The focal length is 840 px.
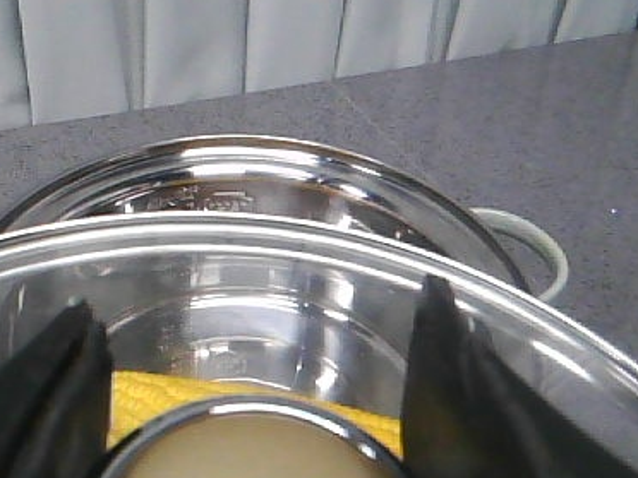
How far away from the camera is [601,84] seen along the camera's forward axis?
82.9 cm

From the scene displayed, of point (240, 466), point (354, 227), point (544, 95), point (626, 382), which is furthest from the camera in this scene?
point (544, 95)

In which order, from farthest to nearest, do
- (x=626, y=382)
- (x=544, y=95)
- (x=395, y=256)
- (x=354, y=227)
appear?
(x=544, y=95) > (x=354, y=227) > (x=395, y=256) > (x=626, y=382)

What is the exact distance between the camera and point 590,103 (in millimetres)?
793

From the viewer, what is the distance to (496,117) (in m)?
0.757

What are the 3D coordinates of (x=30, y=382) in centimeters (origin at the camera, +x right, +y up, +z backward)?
(-3.2, -1.6, -9.3)

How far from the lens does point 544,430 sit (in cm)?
9.1

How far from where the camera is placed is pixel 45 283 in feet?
0.645

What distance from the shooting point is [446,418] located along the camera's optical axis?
0.110m

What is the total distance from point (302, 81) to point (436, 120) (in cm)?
13.2

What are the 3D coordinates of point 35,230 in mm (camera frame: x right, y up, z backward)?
(-64, 2, -187)

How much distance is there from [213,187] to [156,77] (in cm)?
31.3

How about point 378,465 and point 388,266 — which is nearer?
point 378,465

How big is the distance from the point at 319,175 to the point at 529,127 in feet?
1.242

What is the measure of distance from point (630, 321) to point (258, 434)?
1.627 feet

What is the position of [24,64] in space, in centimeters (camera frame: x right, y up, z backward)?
(-23.0, 13.6, -64.1)

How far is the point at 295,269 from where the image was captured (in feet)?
0.694

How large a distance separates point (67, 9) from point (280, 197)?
300 mm

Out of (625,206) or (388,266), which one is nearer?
(388,266)

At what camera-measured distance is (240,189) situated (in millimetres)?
429

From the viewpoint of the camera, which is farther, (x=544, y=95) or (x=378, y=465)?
(x=544, y=95)

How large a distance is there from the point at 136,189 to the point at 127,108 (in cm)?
32.4

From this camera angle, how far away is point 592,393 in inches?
7.12
